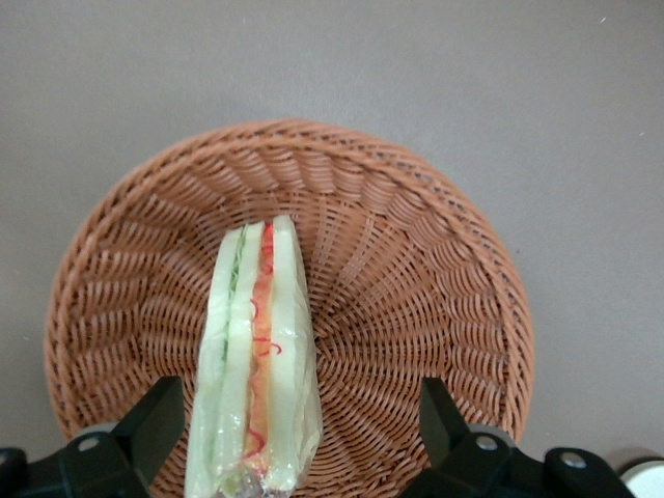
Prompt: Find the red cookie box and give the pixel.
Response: No red cookie box visible

Prompt: Can the camera see the sandwich right now?
Response: Yep

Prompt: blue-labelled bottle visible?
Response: Nope

Prompt: What distance is the surface at (94,151) from the camera at, in inches? Digits only.
Response: 10.9

